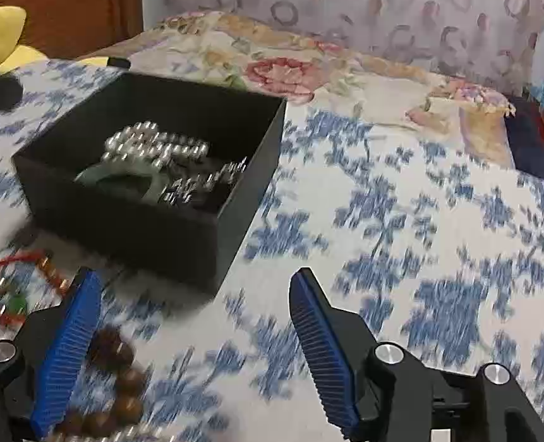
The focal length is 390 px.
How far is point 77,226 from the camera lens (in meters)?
0.200

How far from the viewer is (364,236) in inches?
9.72

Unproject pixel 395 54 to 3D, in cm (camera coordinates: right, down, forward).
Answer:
(70.0, -86.0, 188.8)

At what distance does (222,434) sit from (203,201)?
0.135 m

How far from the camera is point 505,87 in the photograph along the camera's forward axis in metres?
1.762

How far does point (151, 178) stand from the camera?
0.252m

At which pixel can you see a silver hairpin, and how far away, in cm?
[210, 179], 23.2 cm

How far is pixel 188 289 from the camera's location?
203 millimetres

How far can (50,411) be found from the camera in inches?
2.51

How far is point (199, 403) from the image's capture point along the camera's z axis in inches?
6.29

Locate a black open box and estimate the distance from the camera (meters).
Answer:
[135,215], 0.175 meters

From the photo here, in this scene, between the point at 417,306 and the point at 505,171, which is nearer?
the point at 417,306

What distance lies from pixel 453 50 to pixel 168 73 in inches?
61.26

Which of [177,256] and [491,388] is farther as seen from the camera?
[177,256]

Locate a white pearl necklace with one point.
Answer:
(145,140)

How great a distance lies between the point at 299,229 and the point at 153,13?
7.585 ft

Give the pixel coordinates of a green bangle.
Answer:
[127, 176]

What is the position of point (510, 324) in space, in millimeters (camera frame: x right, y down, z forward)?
(150, 66, 203)

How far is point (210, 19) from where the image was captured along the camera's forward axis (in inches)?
50.83

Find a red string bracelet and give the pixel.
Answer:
(1, 290)

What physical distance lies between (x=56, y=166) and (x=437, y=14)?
2.035 metres

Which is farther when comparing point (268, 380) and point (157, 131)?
point (157, 131)
